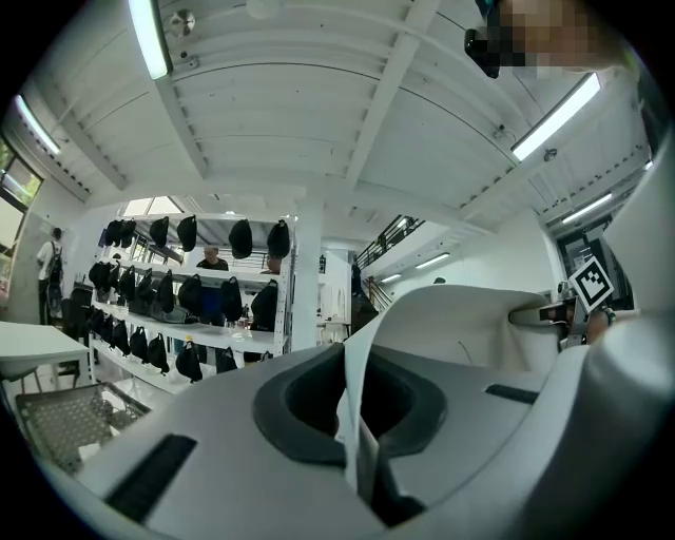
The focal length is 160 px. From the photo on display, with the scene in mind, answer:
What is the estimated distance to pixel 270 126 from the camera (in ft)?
3.838

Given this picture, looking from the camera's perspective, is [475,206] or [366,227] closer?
[475,206]

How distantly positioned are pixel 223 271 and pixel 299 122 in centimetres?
146.9

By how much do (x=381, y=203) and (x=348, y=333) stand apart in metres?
2.465

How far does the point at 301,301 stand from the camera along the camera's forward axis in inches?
54.79

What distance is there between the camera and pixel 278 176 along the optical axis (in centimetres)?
168.8

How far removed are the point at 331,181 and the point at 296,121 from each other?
31.72 inches

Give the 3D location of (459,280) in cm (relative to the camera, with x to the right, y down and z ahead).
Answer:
(300.5, 31.3, 347.4)

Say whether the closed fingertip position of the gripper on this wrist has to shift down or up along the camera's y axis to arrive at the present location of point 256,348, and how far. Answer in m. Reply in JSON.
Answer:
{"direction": "down", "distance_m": 0.414}

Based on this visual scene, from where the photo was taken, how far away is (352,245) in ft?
26.332

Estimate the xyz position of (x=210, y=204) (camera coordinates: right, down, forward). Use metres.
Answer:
(-4.481, -2.203, 4.406)

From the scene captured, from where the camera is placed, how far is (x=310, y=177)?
1.778 metres

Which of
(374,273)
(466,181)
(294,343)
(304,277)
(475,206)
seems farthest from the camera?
(374,273)

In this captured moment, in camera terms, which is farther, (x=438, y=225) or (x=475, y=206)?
(x=438, y=225)

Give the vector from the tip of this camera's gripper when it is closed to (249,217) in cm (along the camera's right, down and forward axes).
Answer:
(-64.0, -40.2, 88.9)

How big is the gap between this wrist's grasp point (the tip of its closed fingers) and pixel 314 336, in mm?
1387

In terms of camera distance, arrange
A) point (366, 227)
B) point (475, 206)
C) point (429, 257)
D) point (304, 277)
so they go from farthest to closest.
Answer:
1. point (366, 227)
2. point (429, 257)
3. point (475, 206)
4. point (304, 277)

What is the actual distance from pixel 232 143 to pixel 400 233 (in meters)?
4.518

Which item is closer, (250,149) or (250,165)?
(250,149)

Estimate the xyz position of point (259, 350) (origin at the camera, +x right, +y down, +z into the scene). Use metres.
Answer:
(-0.459, 0.478, 0.799)

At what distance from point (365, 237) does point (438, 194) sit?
5334mm

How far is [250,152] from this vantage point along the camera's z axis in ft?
4.688

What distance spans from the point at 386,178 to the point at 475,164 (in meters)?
1.154

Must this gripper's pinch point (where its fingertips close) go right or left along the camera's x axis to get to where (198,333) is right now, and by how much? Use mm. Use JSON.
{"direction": "left", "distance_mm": 907}

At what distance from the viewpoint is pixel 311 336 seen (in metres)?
1.344

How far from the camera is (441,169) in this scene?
1.590m

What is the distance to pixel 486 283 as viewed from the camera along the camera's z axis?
2.741 meters
